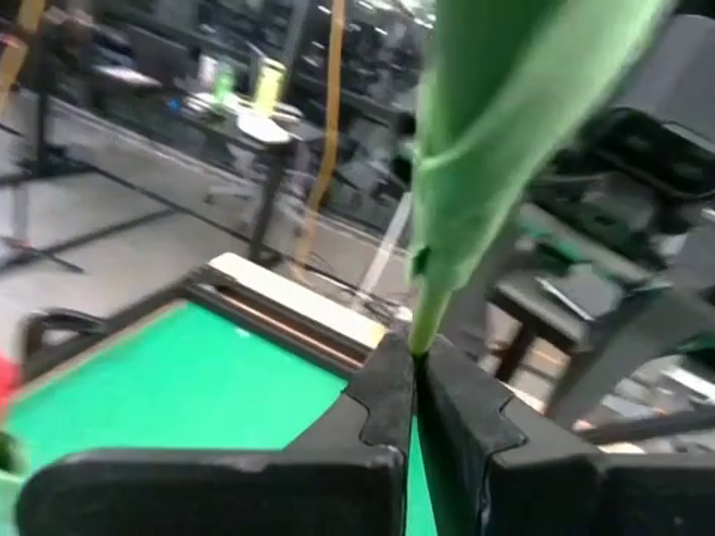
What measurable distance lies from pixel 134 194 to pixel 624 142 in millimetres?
3078

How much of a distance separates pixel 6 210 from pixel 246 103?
1238mm

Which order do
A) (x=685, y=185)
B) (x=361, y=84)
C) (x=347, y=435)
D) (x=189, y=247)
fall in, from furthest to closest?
(x=361, y=84)
(x=189, y=247)
(x=685, y=185)
(x=347, y=435)

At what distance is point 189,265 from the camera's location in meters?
2.40

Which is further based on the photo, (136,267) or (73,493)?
(136,267)

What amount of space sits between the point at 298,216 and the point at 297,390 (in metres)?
2.42

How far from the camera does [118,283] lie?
6.853 ft

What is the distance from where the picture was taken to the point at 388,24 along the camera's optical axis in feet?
10.45

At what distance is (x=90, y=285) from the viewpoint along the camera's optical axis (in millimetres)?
2016

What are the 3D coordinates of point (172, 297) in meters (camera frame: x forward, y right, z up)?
(0.675, -0.257, -0.040)

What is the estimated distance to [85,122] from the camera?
11.739 feet

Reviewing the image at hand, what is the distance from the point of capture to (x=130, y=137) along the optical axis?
3.57 meters

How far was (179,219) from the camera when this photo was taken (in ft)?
9.12

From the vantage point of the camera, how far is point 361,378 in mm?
80

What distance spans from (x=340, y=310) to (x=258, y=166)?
8.112 feet

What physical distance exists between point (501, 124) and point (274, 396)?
1.816ft

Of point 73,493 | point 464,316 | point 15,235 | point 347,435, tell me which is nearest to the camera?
point 73,493

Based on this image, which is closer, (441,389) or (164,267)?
(441,389)

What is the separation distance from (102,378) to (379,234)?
3043 millimetres

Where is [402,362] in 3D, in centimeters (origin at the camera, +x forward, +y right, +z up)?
(8.8, 0.8, -1.7)

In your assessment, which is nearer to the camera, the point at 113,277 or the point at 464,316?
the point at 464,316

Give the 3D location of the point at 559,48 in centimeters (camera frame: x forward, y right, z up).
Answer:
(6.0, 2.5, 2.8)

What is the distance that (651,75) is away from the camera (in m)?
0.15
